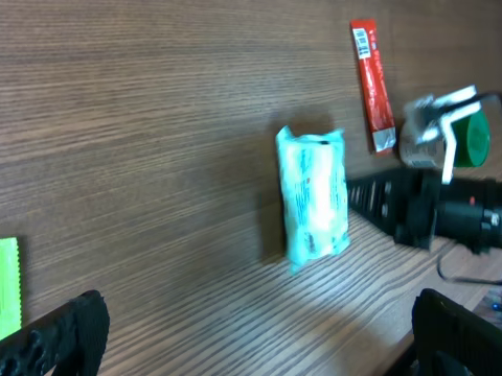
**Question:** Would the fingertips end up beyond the barcode at [360, 31] if the gripper moved forward exactly 0.5m? Reply YES or NO.
**Answer:** YES

**Question:** If I nudge the gripper to the left, will it move away from the barcode at [360, 31]? Reply YES or NO.
**Answer:** YES

